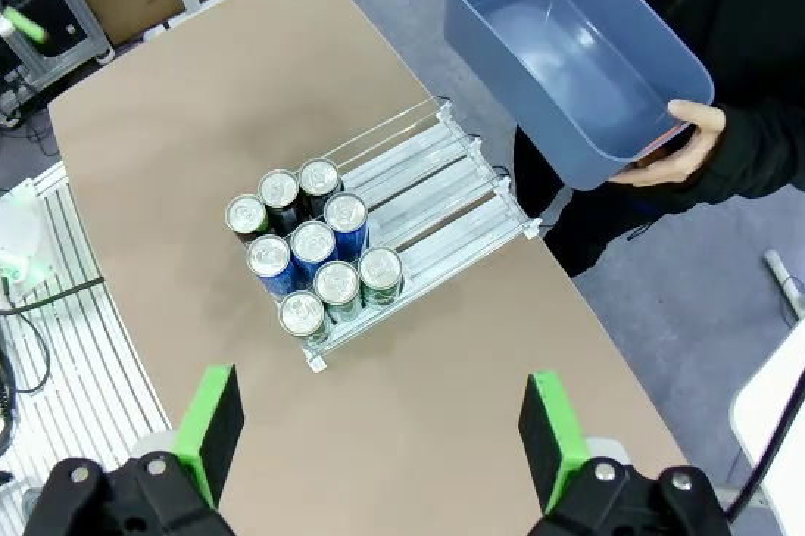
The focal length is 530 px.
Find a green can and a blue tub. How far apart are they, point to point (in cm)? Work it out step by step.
Green can: pixel (378, 265), depth ≈ 60.1 cm
Blue tub: pixel (561, 40), depth ≈ 58.9 cm
Difference in the image plane ≈ 35.3 cm
Depth difference = 60.1 − 58.9 = 1.2 cm
Total distance = √(difference in the image plane² + depth difference²) = √(35.3² + 1.2²) = 35.3 cm
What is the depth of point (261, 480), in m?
0.652
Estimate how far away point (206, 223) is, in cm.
77.2
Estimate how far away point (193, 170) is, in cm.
80.1
